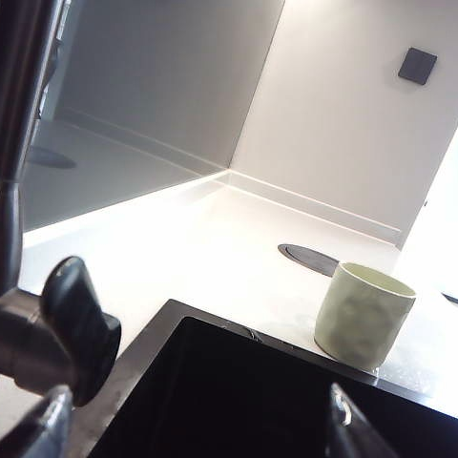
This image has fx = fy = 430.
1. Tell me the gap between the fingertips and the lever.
The fingertips are 3.0 inches from the lever.
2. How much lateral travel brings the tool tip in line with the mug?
Estimate: 5.3 inches to the right.
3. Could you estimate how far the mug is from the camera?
17.9 inches, roughly.
